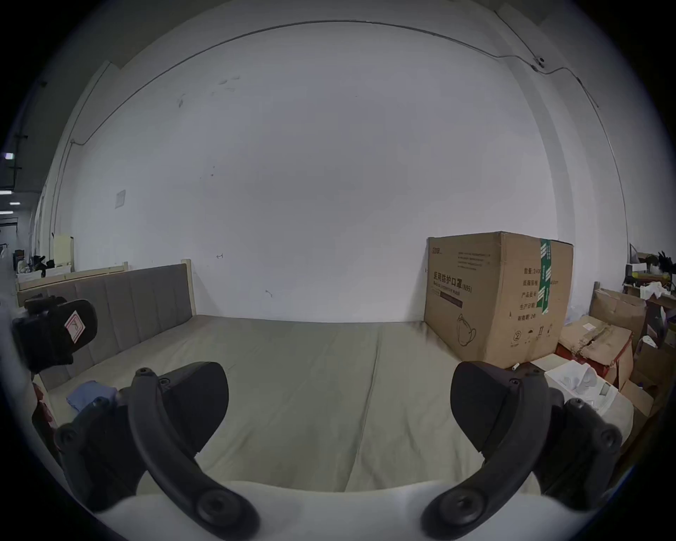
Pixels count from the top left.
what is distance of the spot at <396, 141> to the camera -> 100.6cm.
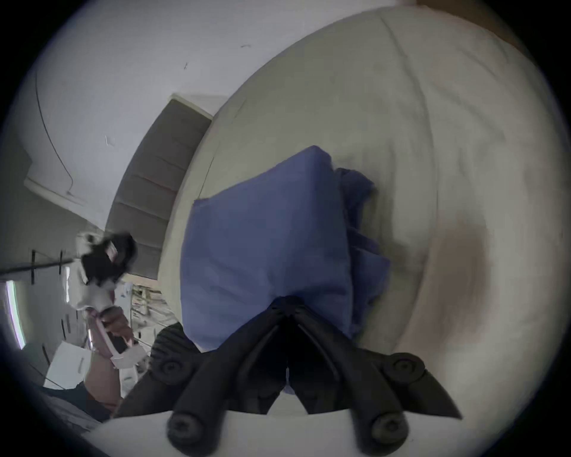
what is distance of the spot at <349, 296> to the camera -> 9.2cm.
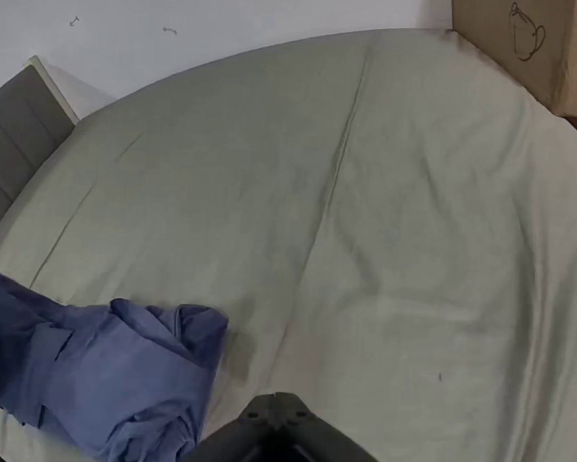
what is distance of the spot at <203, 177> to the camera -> 44.1cm.
